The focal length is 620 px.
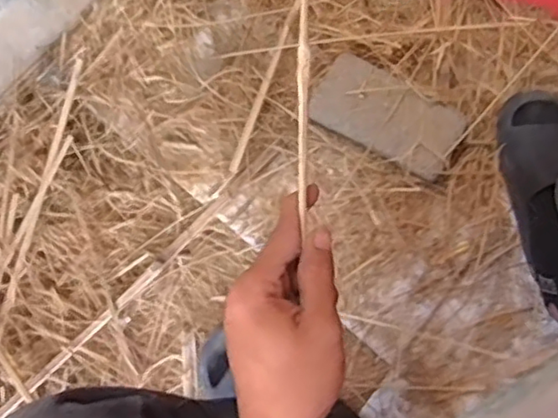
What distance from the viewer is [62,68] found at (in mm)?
929

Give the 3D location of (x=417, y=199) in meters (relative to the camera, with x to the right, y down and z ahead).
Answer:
(0.197, -0.015, 0.864)

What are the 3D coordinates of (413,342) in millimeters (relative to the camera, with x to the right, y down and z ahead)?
(188, 180, 866)

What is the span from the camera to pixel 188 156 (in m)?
0.936

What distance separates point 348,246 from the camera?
88.4 cm

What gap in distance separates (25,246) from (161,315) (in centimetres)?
21.6

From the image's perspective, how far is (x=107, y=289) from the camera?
0.929 metres

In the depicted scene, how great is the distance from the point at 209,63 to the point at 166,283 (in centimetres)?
33.0

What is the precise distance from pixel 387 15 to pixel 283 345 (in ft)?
2.122

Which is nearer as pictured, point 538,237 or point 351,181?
point 538,237

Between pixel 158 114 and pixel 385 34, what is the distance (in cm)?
35.9

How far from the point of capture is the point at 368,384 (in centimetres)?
86.6

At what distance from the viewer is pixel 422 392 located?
0.847 m

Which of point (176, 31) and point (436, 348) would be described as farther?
point (176, 31)

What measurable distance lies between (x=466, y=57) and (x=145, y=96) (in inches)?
18.93

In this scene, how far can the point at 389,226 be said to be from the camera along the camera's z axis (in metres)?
0.858

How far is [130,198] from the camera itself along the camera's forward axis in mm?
939

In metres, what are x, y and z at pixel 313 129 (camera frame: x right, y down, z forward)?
(0.052, -0.118, 0.904)

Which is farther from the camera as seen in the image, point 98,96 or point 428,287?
point 98,96

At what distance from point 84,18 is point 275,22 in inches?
11.18

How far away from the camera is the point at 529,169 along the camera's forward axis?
0.799 m
